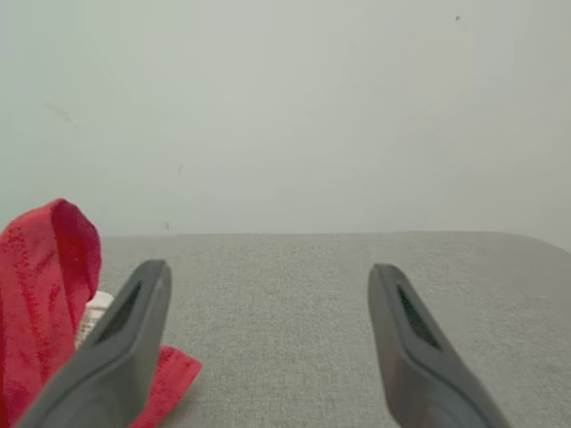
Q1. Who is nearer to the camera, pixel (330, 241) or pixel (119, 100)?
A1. Pixel (330, 241)

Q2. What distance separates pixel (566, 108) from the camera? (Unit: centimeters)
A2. 70.3 centimeters

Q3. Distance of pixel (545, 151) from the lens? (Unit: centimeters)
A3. 72.9 centimeters

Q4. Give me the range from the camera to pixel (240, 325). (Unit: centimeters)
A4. 33.8 centimeters

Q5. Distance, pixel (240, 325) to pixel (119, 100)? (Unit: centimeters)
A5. 44.4 centimeters

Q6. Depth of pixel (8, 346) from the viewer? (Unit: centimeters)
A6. 19.3 centimeters

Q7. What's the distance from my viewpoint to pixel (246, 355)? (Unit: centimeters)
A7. 31.0 centimeters

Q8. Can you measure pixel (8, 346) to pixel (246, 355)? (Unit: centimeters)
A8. 14.7 centimeters

